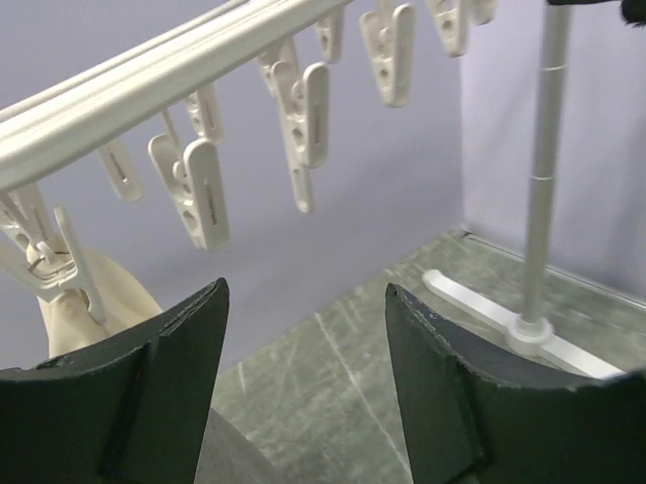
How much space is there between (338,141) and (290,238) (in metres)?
0.165

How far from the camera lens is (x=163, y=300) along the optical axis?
524 mm

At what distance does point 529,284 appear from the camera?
1.595 ft

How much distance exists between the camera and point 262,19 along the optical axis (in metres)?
0.161

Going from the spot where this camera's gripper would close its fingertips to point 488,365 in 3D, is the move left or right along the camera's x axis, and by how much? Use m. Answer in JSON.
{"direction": "right", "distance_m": 0.038}

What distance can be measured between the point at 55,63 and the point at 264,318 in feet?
1.378

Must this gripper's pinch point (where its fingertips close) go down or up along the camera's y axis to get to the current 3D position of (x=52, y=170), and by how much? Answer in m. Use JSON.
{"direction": "up", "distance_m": 0.043}

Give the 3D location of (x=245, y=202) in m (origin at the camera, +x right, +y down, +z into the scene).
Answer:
(-0.104, -0.058, 0.544)

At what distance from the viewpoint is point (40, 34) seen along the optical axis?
370 millimetres

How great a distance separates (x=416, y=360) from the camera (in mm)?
101

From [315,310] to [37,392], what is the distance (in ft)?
2.100

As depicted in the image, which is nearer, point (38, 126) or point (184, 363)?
point (184, 363)

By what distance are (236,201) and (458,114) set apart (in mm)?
453

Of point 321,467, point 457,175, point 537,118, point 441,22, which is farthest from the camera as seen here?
point 457,175

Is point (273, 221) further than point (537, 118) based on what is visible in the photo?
Yes

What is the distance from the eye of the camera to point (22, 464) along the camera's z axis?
2.13 inches

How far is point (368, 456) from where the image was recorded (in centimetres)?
45.6

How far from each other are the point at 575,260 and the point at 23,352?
81.2 cm

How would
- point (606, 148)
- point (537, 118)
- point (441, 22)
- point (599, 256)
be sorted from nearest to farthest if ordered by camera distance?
point (441, 22) < point (537, 118) < point (606, 148) < point (599, 256)

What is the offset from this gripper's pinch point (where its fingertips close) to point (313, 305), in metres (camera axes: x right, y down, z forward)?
(-0.008, 0.086, 0.530)

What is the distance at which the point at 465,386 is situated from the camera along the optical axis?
2.67 inches

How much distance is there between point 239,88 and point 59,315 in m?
0.382

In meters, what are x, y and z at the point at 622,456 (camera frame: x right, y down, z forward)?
(0.028, 0.020, 0.037)

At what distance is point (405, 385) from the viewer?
0.378ft

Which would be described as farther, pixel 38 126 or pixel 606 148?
pixel 606 148

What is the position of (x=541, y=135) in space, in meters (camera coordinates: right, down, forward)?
(0.213, -0.106, 0.379)

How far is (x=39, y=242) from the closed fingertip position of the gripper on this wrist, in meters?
0.126
